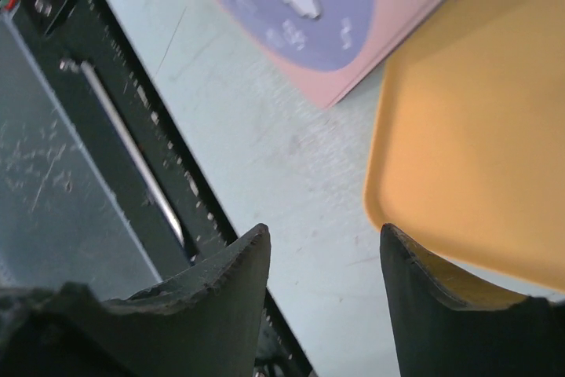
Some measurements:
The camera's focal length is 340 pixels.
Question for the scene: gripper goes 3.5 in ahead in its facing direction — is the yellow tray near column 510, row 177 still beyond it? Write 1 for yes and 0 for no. 0
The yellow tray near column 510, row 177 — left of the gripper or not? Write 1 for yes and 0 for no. 0
